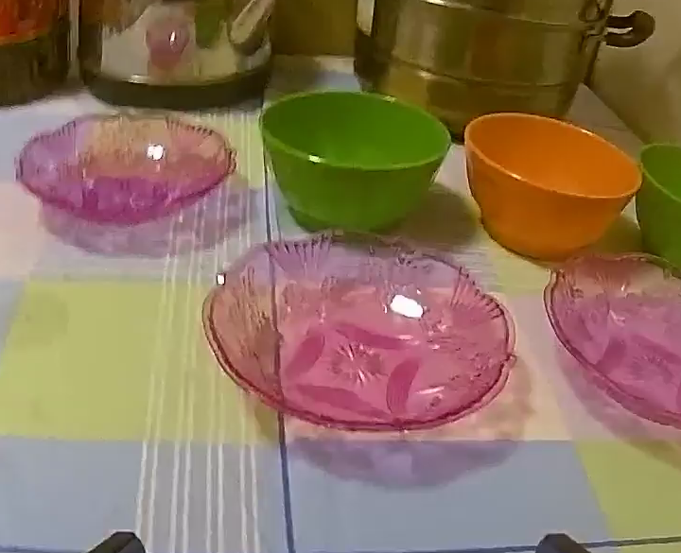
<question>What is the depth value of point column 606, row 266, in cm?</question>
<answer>51.1 cm</answer>
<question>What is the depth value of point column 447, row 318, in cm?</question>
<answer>46.3 cm</answer>
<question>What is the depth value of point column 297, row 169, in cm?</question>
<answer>51.3 cm</answer>
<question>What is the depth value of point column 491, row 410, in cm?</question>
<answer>42.1 cm</answer>
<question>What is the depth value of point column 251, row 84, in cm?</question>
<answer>77.3 cm</answer>
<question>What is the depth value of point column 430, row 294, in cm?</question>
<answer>47.6 cm</answer>
